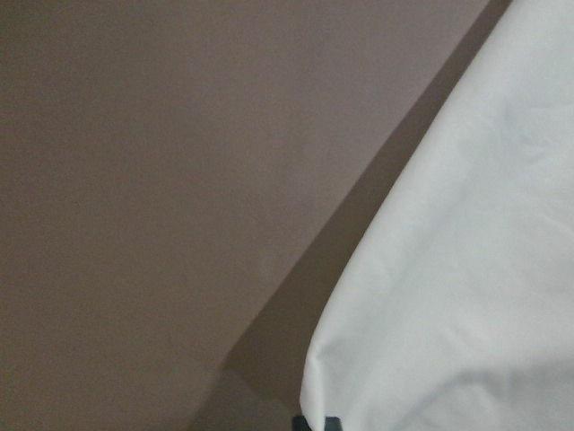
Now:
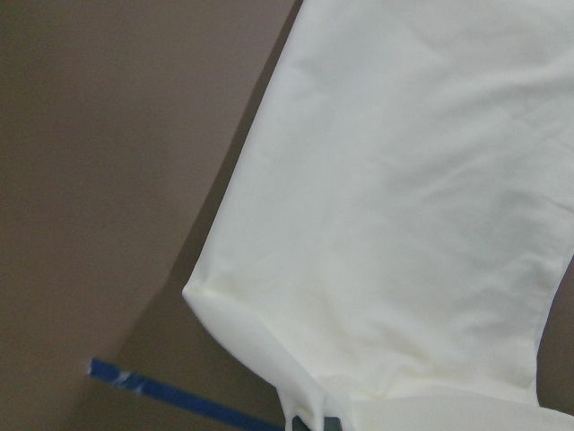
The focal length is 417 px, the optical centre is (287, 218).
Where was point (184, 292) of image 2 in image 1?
[304, 382]
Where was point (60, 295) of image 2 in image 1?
[128, 355]
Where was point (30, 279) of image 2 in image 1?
[91, 323]
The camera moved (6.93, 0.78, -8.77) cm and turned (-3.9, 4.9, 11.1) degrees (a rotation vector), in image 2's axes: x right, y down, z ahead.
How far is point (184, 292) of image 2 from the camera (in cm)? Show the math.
In image 1: (304, 382)
Lens distortion: small
With the camera's turn undone = (304, 382) rotated by (3.9, -4.9, -11.1) degrees = (296, 347)
Shift in x = 296 - 184 = 112 px
Pixels from centre = 296 - 287 = 9 px
Depth = (focal length * move right - pixels from centre * move ahead) / shift = (417 * 6.93 - 9 * (-8.77)) / 112 = (2889.81 - (-78.93)) / 112 = 2968.74 / 112 = 26.5 cm
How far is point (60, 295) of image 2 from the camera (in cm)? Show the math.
In image 1: (128, 355)
Lens distortion: small
With the camera's turn undone = (128, 355) rotated by (3.9, -4.9, -11.1) degrees = (118, 360)
Shift in y = 360 - 295 = 65 px
Pixels from centre = 360 - 218 = 142 px
Depth = (focal length * move down - pixels from centre * move ahead) / shift = (417 * 0.78 - 142 * (-8.77)) / 65 = (325.26 - (-1245.34)) / 65 = 1570.6 / 65 = 24.2 cm
